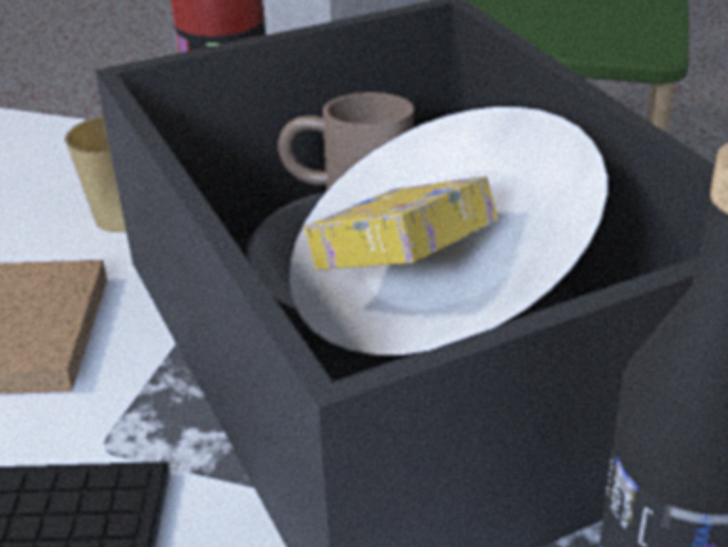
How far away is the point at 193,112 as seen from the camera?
2.684 feet

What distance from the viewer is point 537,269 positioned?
633 millimetres

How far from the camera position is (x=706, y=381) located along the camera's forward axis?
16.76 inches

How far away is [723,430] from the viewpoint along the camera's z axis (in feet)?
1.403

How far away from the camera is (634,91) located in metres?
2.551

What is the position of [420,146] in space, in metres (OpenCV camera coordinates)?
(0.040, -0.090, 0.763)

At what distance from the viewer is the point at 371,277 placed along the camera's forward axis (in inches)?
27.76

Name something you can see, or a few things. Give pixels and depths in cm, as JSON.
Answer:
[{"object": "bottle", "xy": [700, 457], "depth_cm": 43.4}, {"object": "box", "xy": [401, 224], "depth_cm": 60.6}, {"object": "plate", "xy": [477, 267], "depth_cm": 66.8}]

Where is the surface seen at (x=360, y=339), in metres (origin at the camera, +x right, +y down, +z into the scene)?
(-0.002, 0.040, 0.650)

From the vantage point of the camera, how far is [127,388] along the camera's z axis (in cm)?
75.6

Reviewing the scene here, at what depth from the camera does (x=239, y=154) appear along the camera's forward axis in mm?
855
